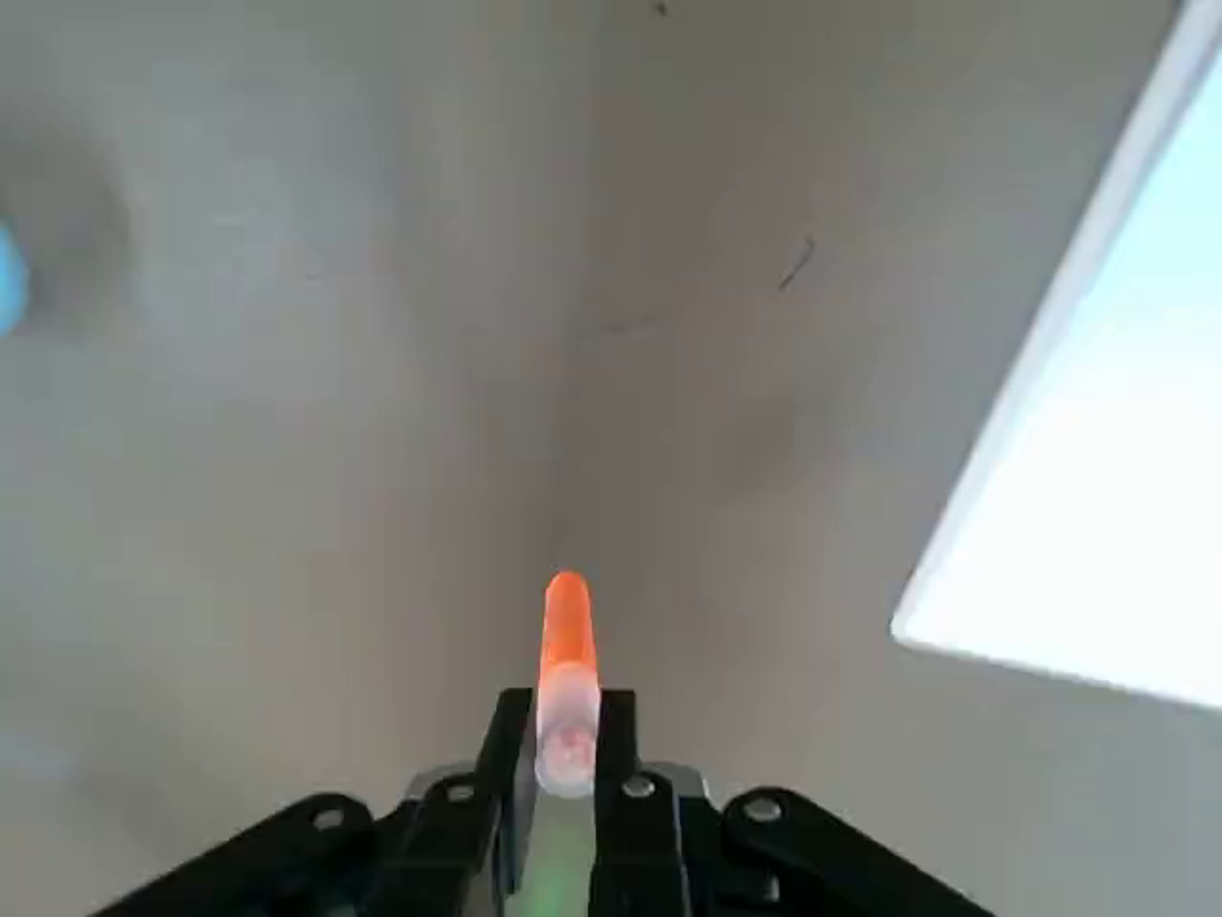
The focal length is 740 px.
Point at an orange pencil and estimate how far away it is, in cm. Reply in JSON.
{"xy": [566, 640], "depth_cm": 17.6}
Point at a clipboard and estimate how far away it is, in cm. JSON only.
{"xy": [1089, 461], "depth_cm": 28.9}
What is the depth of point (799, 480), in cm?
31.6
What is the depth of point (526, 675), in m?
0.410
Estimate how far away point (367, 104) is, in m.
0.261
